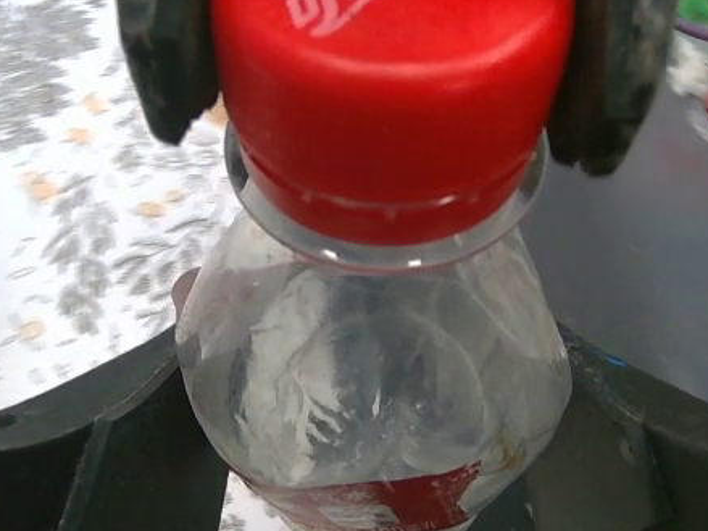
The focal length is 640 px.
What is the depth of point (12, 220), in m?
0.36
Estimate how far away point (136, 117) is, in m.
0.43
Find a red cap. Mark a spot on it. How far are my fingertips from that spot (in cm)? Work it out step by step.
Where the fingertips would meet: pixel (376, 307), depth: about 14.9 cm
Red cap: pixel (392, 13), depth: about 4.8 cm
Forward = object depth - fingertip depth = 4.8 - 14.9 = -10.1 cm
Right of the fingertips: about 0.2 cm
Down from the fingertips: about -3.4 cm
Straight-line distance = sqrt(forward^2 + right^2 + down^2) = sqrt((-10.1)^2 + 0.2^2 + (-3.4)^2) = 10.7 cm
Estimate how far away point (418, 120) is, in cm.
4.7
